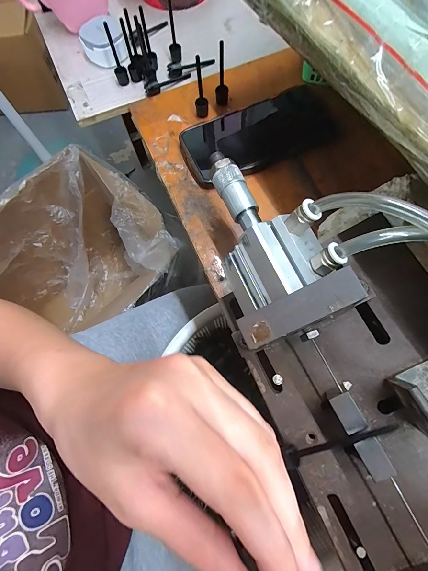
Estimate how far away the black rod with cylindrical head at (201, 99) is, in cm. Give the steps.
Opposite edges: (198, 55), (198, 118)
Actual size ≈ 6.9 cm
Size in pixels = 118 - 55 = 63 px
Focal length ≈ 280 px
Distance from the camera = focal length × actual size / size in pixels = 280 × 6.9 / 63 = 30.7 cm
